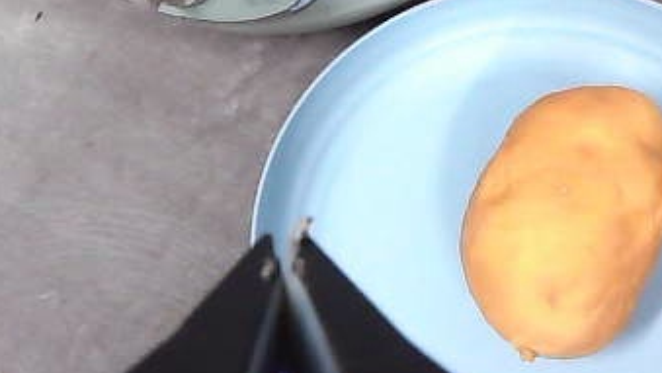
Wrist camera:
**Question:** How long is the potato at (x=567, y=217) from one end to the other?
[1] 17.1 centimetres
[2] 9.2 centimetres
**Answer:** 2

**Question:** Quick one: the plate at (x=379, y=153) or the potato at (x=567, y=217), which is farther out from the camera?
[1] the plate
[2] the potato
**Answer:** 1

